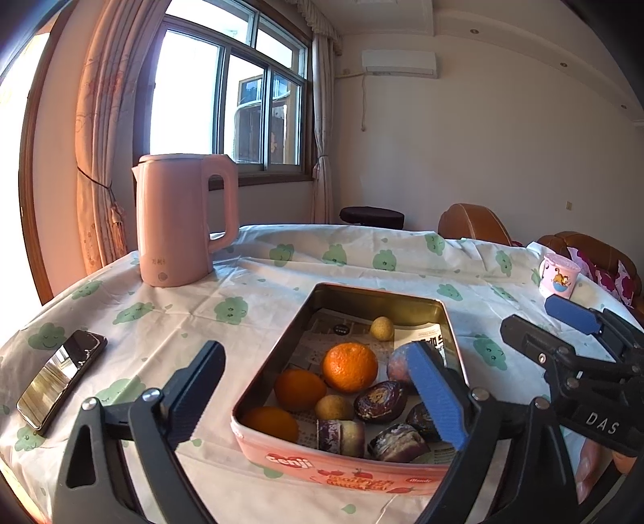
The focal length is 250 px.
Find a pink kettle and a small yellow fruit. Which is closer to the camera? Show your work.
Pink kettle: pixel (173, 231), depth ≈ 33.3 cm
Small yellow fruit: pixel (381, 330), depth ≈ 24.5 cm
Comparison: 24.5 < 33.3
Closer: small yellow fruit
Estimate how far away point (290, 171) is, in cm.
206.9
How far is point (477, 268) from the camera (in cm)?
41.5
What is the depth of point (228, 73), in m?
1.082
